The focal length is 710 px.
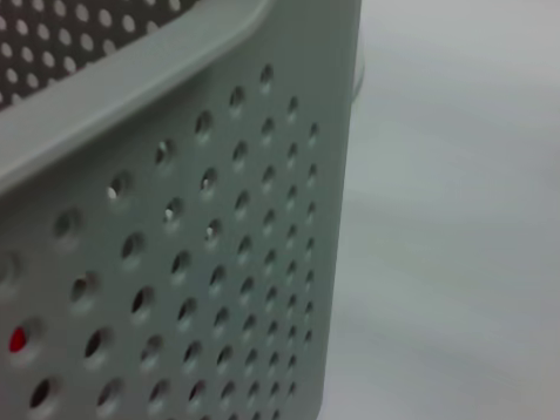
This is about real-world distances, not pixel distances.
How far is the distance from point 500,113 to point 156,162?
1.144ft

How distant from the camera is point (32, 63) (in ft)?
0.887

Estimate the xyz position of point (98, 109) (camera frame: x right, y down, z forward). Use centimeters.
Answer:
(-1.9, -1.1, 7.8)

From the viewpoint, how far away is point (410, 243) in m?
0.316

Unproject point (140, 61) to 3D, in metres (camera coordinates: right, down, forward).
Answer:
(-0.017, -0.018, 0.087)

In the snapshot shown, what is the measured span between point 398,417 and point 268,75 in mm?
149

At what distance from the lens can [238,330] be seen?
14.3cm

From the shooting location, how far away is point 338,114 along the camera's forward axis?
165mm

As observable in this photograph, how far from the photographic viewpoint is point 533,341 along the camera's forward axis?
0.867 ft

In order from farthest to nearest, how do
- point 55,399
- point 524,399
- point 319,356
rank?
point 524,399 → point 319,356 → point 55,399

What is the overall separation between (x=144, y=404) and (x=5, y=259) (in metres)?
0.045

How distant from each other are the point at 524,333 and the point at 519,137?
0.508ft

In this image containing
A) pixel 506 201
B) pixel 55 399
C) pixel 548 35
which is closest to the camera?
pixel 55 399

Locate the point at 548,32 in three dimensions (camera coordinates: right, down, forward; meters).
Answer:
(0.191, -0.126, 0.518)

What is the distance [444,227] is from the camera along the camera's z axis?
12.80 inches

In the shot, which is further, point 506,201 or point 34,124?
point 506,201

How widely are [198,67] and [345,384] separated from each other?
18.0 centimetres

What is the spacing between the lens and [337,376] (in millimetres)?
252

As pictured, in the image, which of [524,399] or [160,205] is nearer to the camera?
[160,205]

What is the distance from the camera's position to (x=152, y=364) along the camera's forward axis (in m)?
0.115

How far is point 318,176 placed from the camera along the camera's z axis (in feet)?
0.536

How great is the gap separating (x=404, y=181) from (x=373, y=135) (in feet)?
0.161

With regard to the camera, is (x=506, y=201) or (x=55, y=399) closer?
(x=55, y=399)
